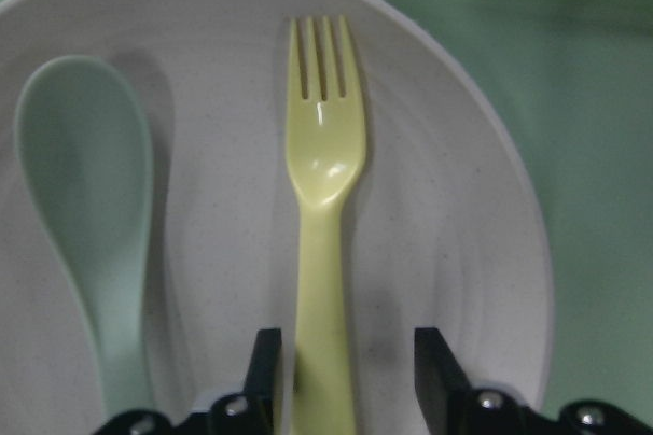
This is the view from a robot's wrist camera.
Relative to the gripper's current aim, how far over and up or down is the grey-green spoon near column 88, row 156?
8.4 cm to the left and 6.4 cm up
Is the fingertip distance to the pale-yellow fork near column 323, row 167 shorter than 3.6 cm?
No
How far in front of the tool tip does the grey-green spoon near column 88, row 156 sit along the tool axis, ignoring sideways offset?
0.8 cm
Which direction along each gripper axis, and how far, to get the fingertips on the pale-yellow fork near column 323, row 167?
0.8 cm to the left, 6.1 cm up and 0.7 cm forward
